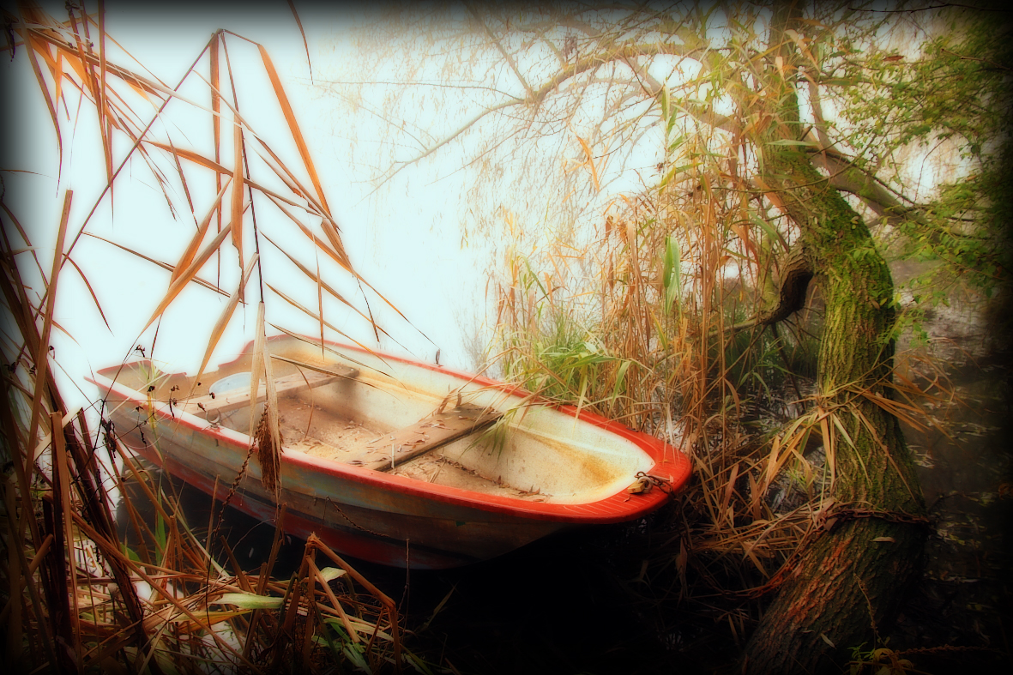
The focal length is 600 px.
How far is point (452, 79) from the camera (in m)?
5.262
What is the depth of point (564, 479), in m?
3.248
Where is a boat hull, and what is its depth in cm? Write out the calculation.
Pixel: (373, 496)
Opposite edges: (117, 435), (656, 508)
Apparent size = sqrt((656 - 117)^2 + (508 - 435)^2) = 544 px
Physical size ≈ 257.9 cm
Depth = focal length * physical size / apparent size = 600 * 257.9 / 544 = 284.4 cm
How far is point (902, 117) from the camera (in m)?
2.740
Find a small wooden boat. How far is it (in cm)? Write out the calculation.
Pixel: (395, 453)
Opposite edges: (107, 408), (678, 485)
Apparent size = sqrt((678 - 107)^2 + (485 - 408)^2) = 576 px
Physical size ≈ 317.8 cm
Depth = focal length * physical size / apparent size = 600 * 317.8 / 576 = 331.0 cm
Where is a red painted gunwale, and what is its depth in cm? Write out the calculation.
Pixel: (464, 497)
Opposite edges: (91, 380), (678, 485)
Apparent size = sqrt((678 - 91)^2 + (485 - 380)^2) = 596 px
Physical size ≈ 259.9 cm
Depth = focal length * physical size / apparent size = 600 * 259.9 / 596 = 261.6 cm
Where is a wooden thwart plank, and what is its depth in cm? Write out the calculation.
Pixel: (262, 392)
Opposite edges: (184, 408), (357, 370)
Apparent size = sqrt((357 - 184)^2 + (408 - 370)^2) = 177 px
Physical size ≈ 110.4 cm
Depth = focal length * physical size / apparent size = 600 * 110.4 / 177 = 374.2 cm
